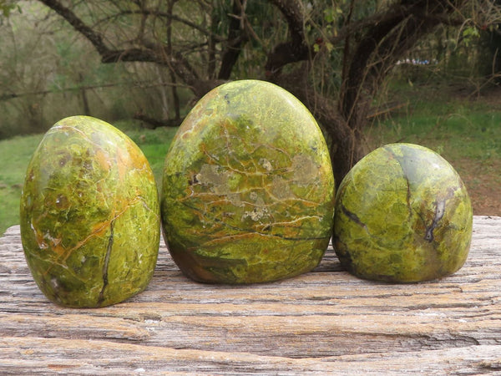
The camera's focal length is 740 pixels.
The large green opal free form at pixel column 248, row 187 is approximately 4.2 inches in width.
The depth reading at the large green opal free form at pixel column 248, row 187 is 18.2 inches.
